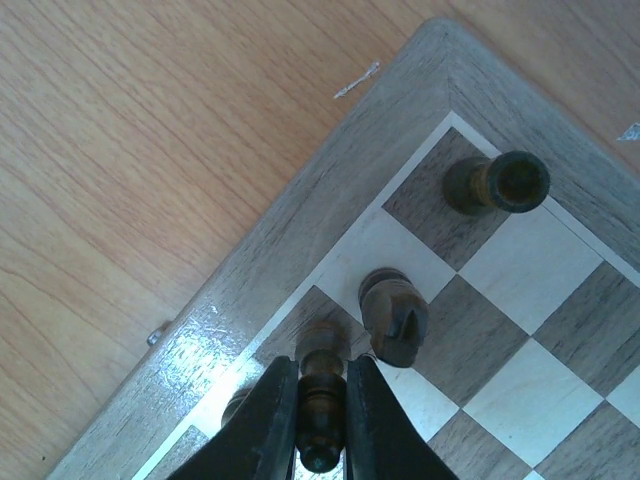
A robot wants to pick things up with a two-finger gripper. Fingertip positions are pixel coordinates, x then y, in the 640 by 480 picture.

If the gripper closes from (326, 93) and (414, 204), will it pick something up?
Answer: No

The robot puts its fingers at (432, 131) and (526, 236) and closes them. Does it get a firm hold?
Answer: Yes

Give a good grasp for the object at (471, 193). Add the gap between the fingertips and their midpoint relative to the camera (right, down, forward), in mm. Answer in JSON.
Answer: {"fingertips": [[471, 118], [480, 249]], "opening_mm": 35, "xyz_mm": [42, -15, 106]}

